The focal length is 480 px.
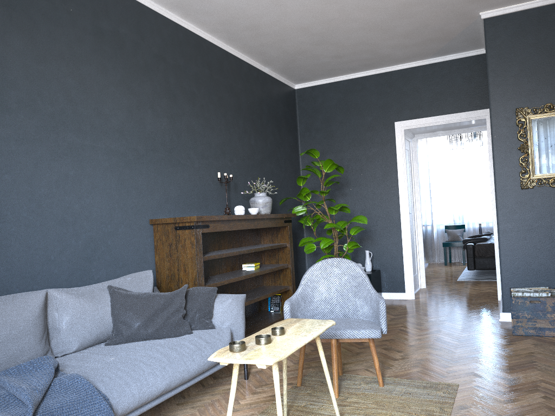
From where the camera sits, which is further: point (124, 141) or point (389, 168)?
point (389, 168)

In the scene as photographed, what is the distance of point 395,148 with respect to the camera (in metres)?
6.21

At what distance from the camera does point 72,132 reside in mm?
3229

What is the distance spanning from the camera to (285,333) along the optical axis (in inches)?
91.8

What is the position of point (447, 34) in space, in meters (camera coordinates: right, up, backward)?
(1.84, 1.96, -5.20)

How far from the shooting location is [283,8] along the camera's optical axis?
4327 mm

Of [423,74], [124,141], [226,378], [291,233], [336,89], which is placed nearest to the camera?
[226,378]

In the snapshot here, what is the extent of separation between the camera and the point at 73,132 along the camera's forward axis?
324 centimetres

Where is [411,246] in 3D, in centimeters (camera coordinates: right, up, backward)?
(172, -39, -615)

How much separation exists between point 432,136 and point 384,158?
3.68 ft

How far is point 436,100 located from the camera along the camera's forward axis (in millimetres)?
5981

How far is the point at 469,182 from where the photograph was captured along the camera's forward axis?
10026 millimetres

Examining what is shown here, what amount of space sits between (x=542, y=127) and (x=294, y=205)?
3.11m

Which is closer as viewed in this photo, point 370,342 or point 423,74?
point 370,342

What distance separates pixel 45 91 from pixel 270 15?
2253 mm

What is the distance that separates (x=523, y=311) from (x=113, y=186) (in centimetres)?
348

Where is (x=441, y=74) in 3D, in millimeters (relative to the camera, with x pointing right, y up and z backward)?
(2029, 1748, -5948)

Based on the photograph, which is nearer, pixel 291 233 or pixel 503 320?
pixel 503 320

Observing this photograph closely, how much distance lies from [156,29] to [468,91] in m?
3.76

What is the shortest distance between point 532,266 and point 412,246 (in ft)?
7.16

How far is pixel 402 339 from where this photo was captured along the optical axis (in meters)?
4.17

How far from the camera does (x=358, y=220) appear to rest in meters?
5.07

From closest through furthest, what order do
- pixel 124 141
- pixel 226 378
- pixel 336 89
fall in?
pixel 226 378 → pixel 124 141 → pixel 336 89
